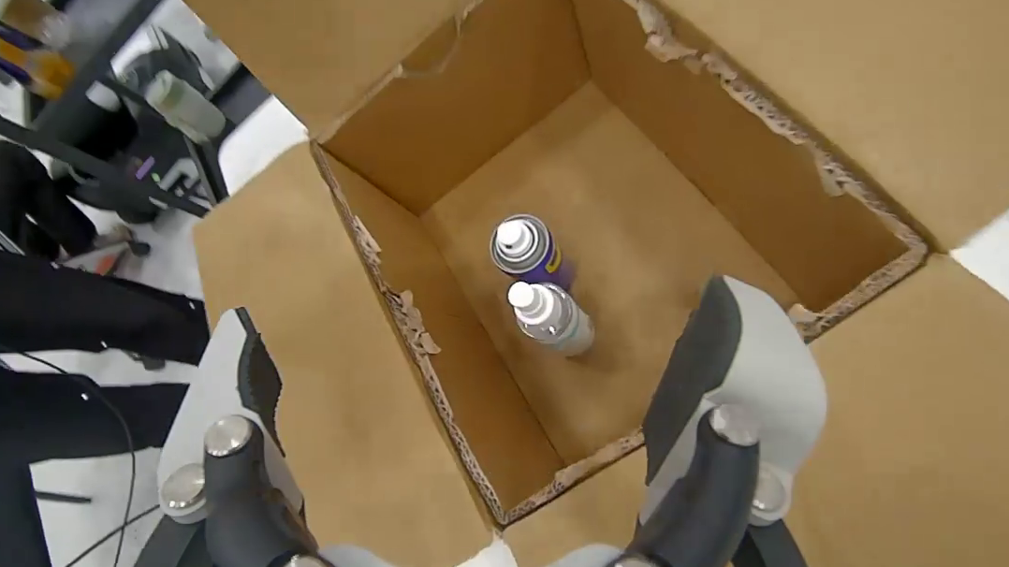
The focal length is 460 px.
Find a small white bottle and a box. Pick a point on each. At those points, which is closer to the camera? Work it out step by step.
Small white bottle: pixel (548, 313), depth ~ 30.0 cm
Box: pixel (764, 59), depth ~ 22.3 cm
Depths: 22.3 < 30.0
Closer to the camera: box
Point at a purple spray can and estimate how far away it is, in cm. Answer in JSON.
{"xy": [527, 252], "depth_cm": 31.2}
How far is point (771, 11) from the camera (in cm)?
22.5
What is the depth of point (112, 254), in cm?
127.8
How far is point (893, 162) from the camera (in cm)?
18.8
